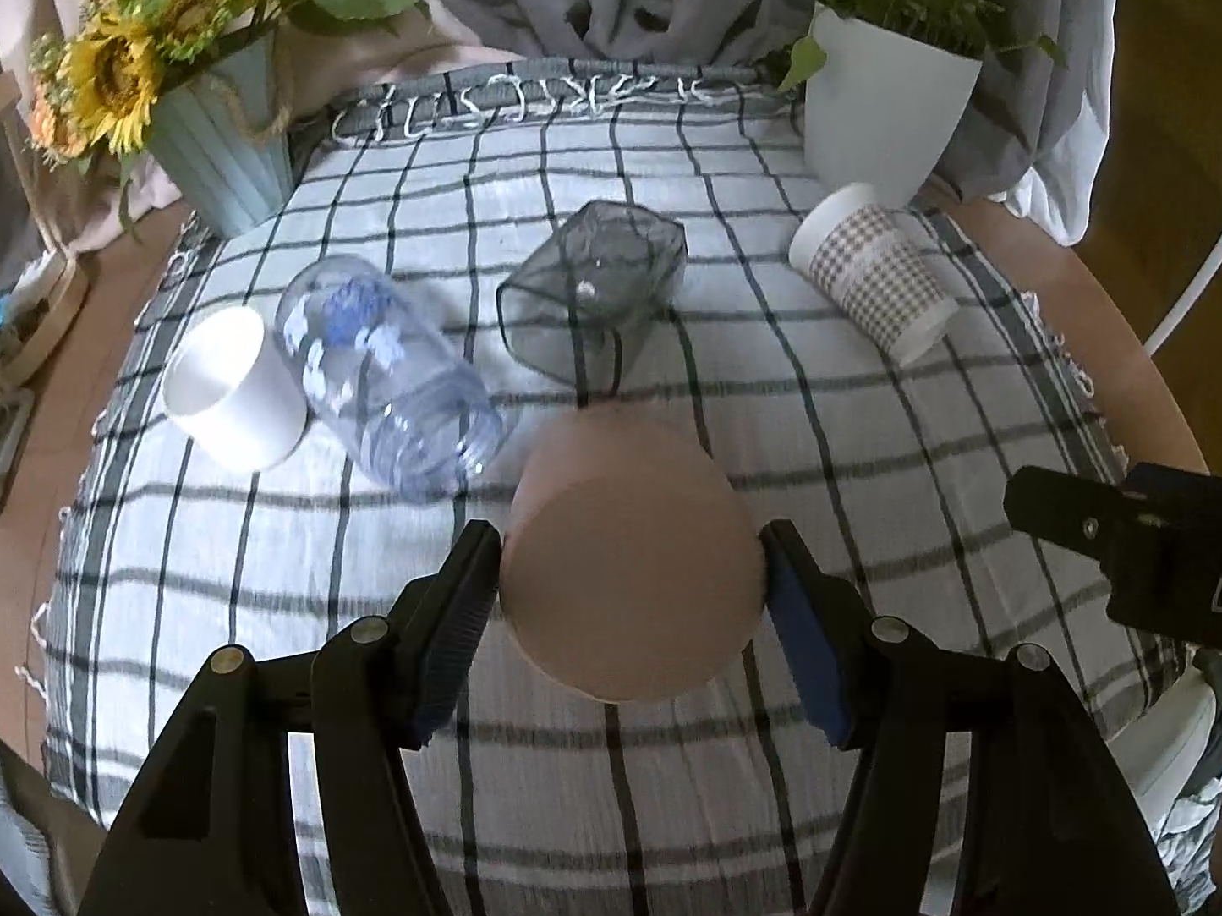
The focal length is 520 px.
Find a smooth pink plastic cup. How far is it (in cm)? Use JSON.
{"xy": [629, 567], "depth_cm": 9.8}
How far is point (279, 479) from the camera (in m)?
0.222
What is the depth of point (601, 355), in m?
0.254
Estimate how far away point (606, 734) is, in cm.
16.7
